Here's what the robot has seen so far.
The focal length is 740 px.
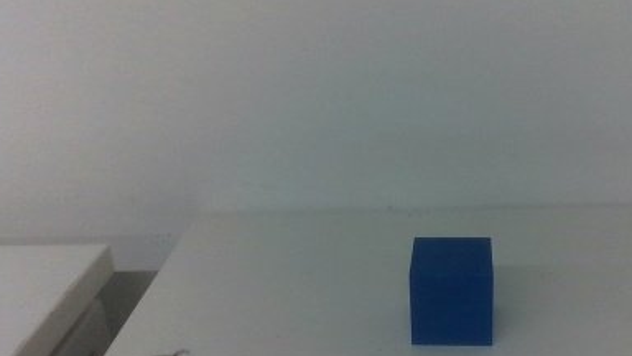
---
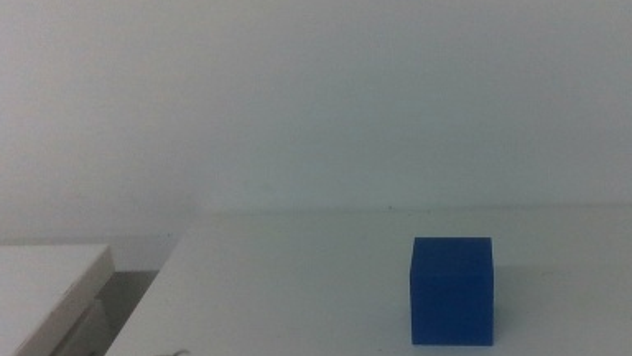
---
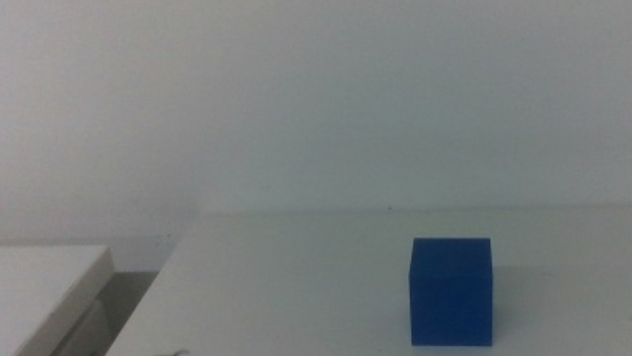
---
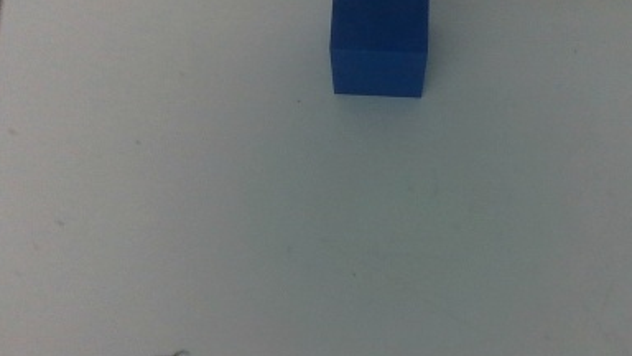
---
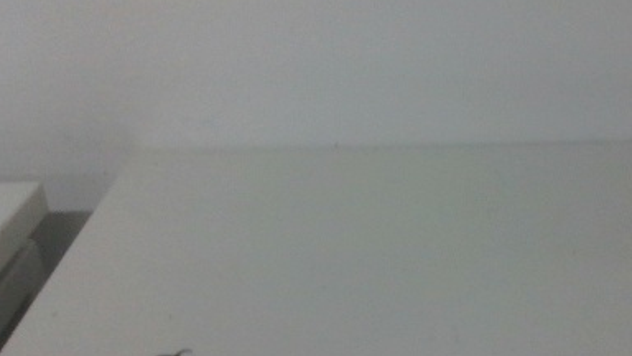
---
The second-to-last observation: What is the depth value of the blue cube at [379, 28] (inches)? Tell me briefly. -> 14.8 inches.
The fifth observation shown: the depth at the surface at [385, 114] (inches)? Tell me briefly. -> The depth is 24.1 inches.
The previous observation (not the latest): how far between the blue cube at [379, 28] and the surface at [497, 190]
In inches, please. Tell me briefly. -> About 4.2 inches.
